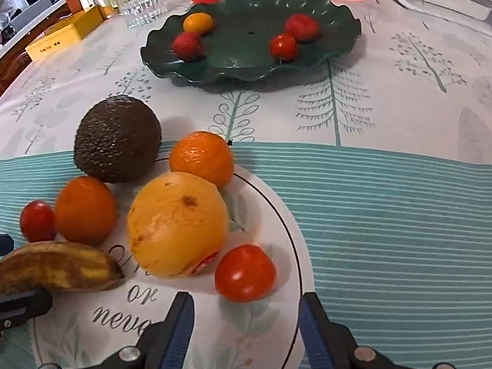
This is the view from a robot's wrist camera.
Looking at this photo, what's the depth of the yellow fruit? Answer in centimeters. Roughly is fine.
12 centimetres
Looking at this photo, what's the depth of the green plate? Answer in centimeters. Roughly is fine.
24 centimetres
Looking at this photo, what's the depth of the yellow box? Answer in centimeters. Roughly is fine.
40 centimetres
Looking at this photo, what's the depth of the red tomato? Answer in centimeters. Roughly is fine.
13 centimetres
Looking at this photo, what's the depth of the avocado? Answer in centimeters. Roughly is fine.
16 centimetres
